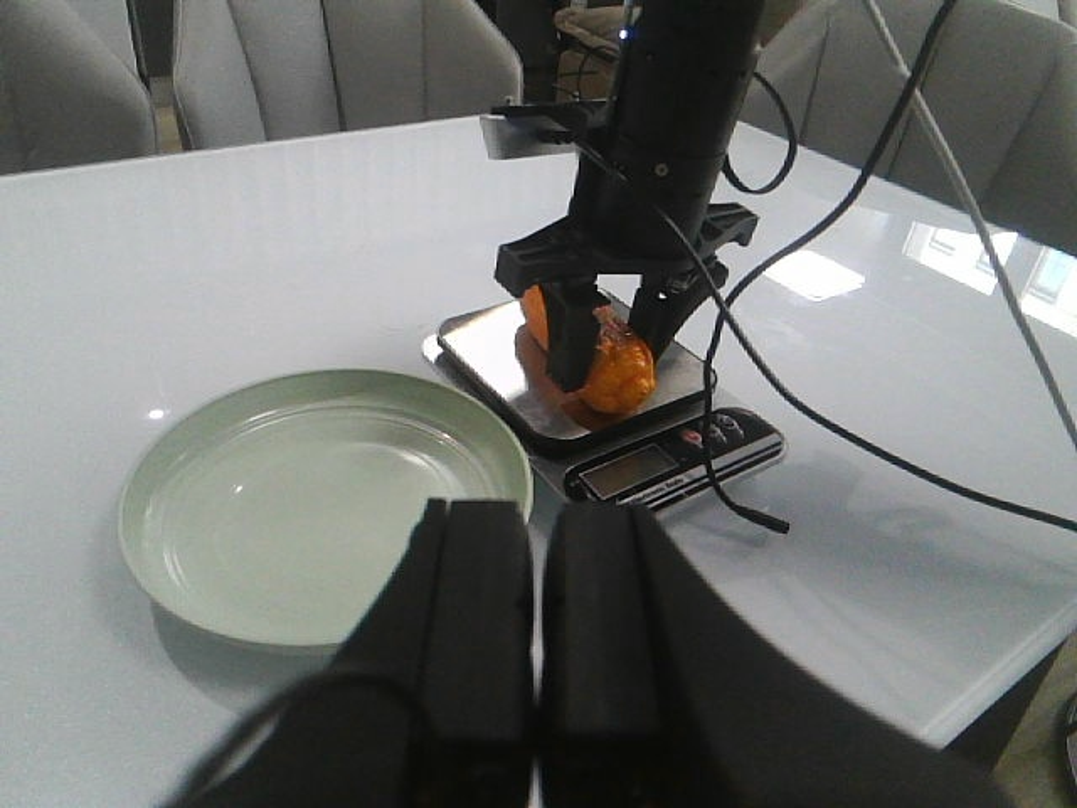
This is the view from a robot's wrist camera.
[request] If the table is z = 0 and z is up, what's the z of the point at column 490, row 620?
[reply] ~249 mm
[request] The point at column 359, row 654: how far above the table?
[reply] ~251 mm
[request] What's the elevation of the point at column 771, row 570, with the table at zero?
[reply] ~0 mm
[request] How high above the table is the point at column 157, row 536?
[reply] ~15 mm
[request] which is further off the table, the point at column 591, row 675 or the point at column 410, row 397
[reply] the point at column 591, row 675
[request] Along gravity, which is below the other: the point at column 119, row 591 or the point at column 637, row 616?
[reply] the point at column 119, row 591
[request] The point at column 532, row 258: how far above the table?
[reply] ~144 mm
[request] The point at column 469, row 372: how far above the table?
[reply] ~37 mm
